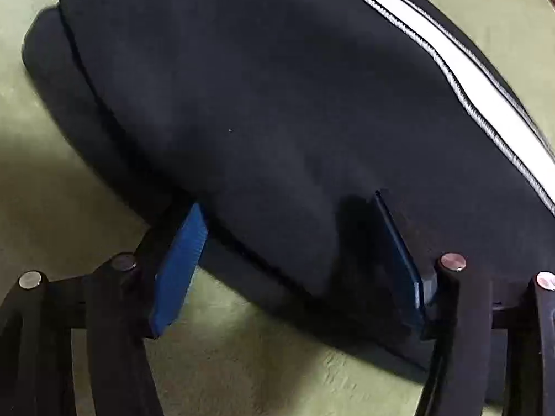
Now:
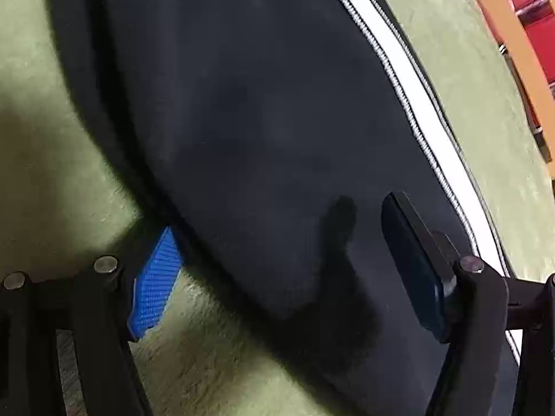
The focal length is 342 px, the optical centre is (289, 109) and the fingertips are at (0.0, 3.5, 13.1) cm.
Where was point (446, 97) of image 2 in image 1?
[487, 47]
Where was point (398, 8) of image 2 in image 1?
out of view
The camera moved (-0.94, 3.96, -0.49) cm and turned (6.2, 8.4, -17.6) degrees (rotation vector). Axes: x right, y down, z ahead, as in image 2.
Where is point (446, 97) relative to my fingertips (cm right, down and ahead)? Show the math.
Same point in image 1: (487, 47)
Lens distortion: large, but it has little effect on this depth
Without the rotation = (487, 47) rotated by (-6.2, -8.4, 17.6) degrees = (428, 138)
Shift in y = 138 − 97 = 41 px
Pixels from centre = 138 − 109 = 29 px
Depth = (focal length × move down − pixels from centre × move ahead) ÷ shift = (342 × 3.96 − 29 × (-0.49)) ÷ 41 = (1354.32 − (-14.21)) ÷ 41 = 1368.53 ÷ 41 = 33.4 cm
Right of the camera ≈ 16.6 cm
Down from the camera ≈ -1.3 cm
Offset = (right, down, depth) − fingertips = (16.6, -1.3, 33.4) − (0.0, 3.5, 13.1) = (16.6, -4.8, 20.3) cm
Between the fingers? no
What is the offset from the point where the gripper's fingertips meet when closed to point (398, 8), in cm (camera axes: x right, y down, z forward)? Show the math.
Same point in image 1: out of view, so can't triangulate
Depth by eye ≈ 32.9 cm
Right of the camera ≈ 11.3 cm
Down from the camera ≈ -10.4 cm
Offset = (right, down, depth) − fingertips = (11.3, -10.4, 32.9) − (0.0, 3.5, 13.1) = (11.3, -13.9, 19.8) cm
Between the fingers? no
